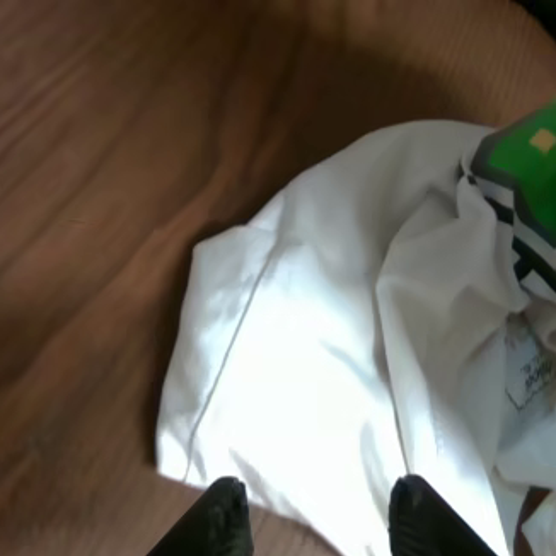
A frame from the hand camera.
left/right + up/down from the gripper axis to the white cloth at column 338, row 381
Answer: 0.007 m right / 0.042 m down
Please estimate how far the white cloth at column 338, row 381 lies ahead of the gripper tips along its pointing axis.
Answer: 0.101 m
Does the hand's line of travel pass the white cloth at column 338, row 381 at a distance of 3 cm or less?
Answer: no
